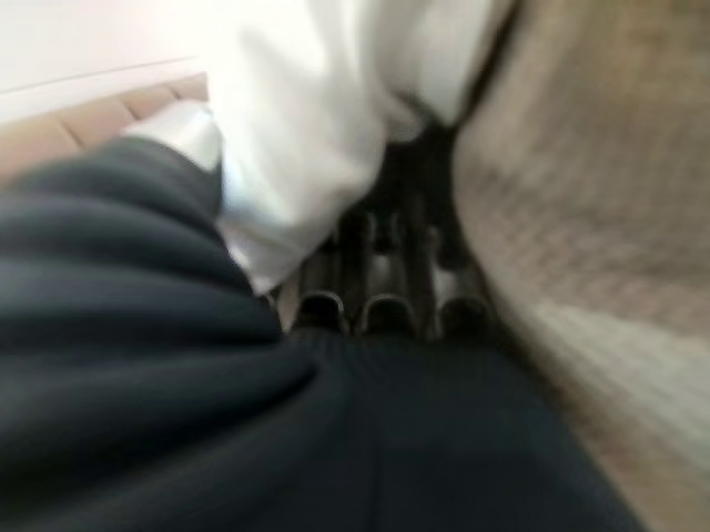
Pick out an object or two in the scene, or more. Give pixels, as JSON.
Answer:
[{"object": "white cloth", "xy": [300, 134]}]

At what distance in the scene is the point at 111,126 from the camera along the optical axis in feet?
2.517
